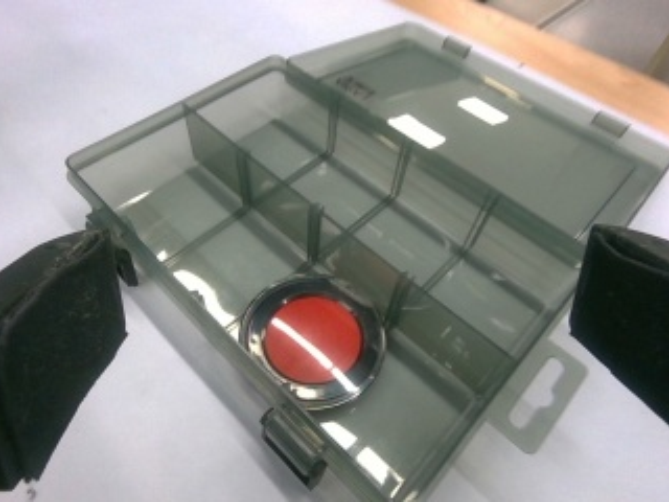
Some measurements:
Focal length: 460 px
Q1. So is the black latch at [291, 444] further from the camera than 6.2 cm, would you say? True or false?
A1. True

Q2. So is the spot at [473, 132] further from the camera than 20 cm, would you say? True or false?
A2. True

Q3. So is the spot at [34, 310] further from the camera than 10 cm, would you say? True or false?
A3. False

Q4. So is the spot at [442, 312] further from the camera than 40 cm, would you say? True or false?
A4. False

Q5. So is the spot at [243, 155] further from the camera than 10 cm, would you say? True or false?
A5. True

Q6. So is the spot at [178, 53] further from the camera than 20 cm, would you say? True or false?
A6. True

